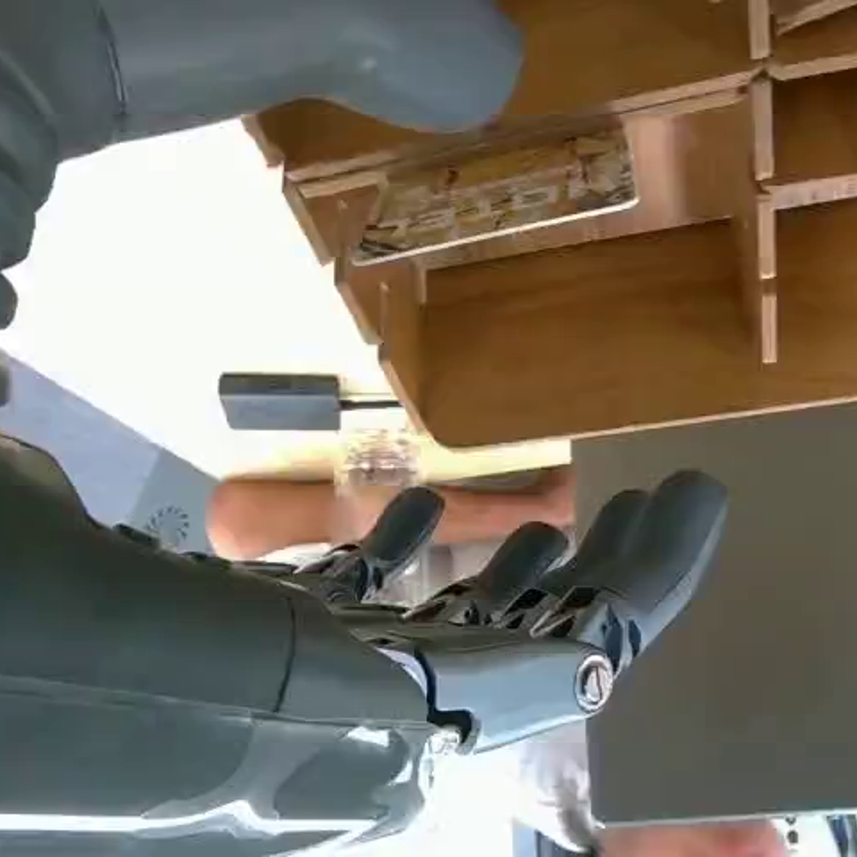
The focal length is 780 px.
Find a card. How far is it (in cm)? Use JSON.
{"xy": [484, 197], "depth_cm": 15.2}
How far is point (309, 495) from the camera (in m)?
0.61
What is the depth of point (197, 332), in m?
0.41
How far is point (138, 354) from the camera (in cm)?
43.1
